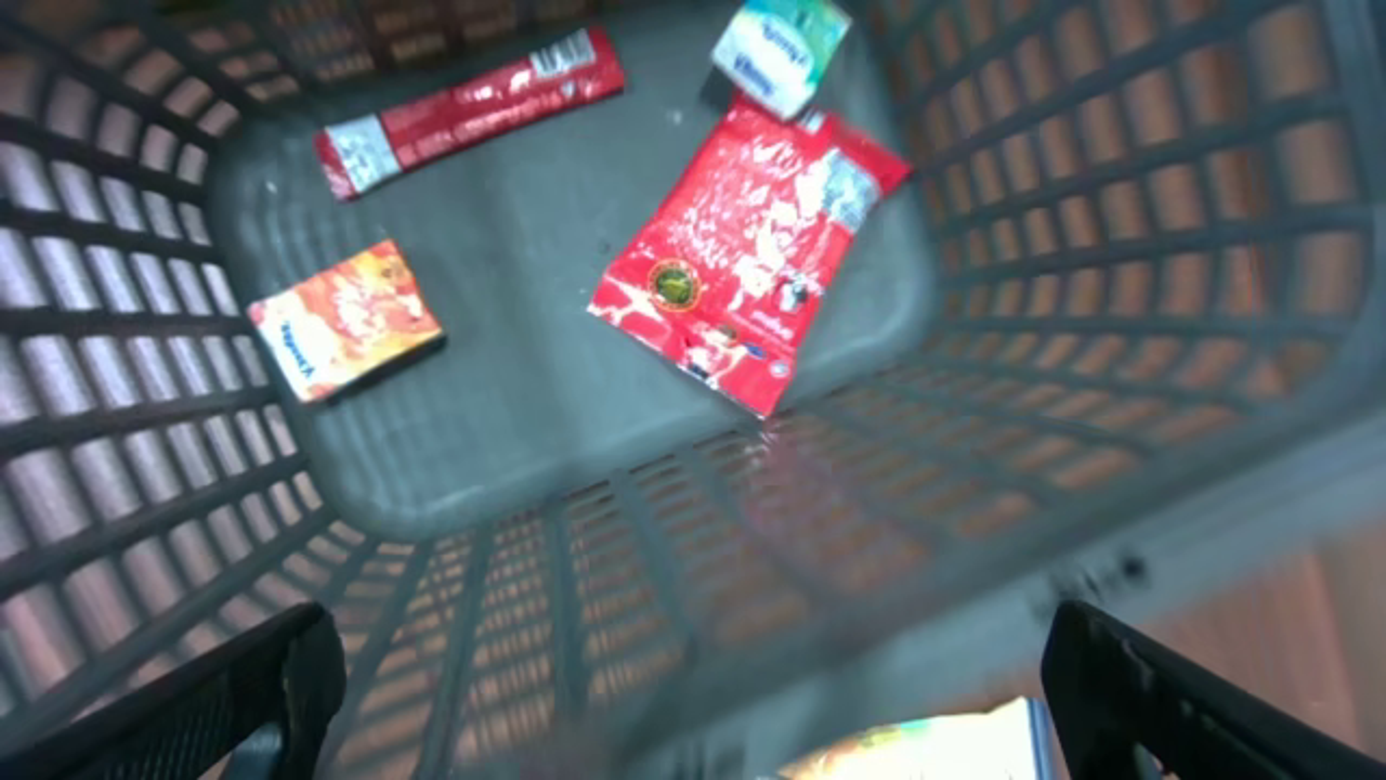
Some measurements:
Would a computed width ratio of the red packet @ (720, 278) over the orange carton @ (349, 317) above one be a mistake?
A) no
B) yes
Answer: A
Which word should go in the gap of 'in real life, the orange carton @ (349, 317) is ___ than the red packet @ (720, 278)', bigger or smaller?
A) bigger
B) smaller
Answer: B
